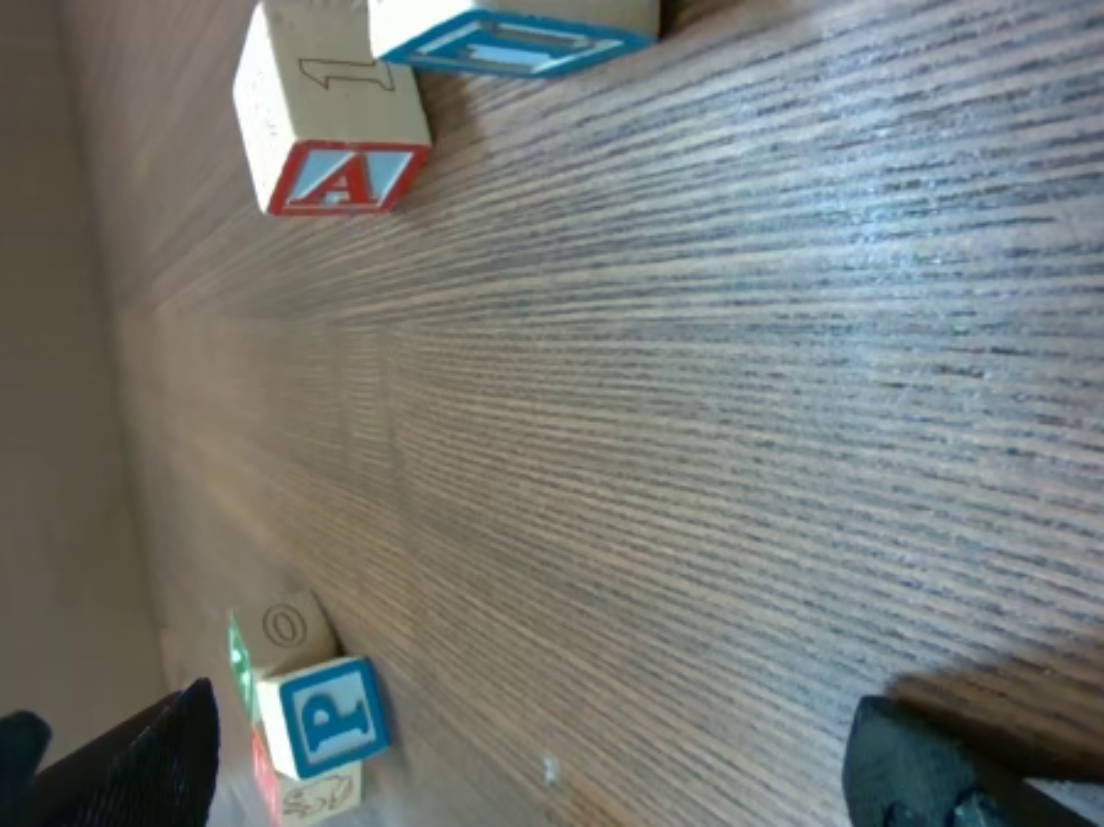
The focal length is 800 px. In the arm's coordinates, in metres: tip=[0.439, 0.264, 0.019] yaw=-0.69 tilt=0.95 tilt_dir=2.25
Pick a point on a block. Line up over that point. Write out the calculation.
Block: at (334, 131)
Where the gripper would land: (727, 649)
Gap right in the image ~ -0.086 m
Gap up in the image ~ 0.076 m
Image right, in the arm's axes = (cos(yaw), sin(yaw)) = (cos(-0.69), sin(-0.69)) = (0.771, -0.637)
Image up, in the arm's axes = (-sin(yaw), cos(yaw)) = (0.637, 0.771)
Move = gap right * image right + gap up * image up = -0.086 * (0.771, -0.637) + 0.076 * (0.637, 0.771) = (-0.018, 0.113) m
Goal = tip + move = (0.439, 0.264) + (-0.018, 0.113) = (0.421, 0.377) m
Distance to move = sqrt((-0.018)**2 + 0.113**2) = 0.114 m
Lined up already (within 0.02 m)? 0.114 >= 0.02, so no
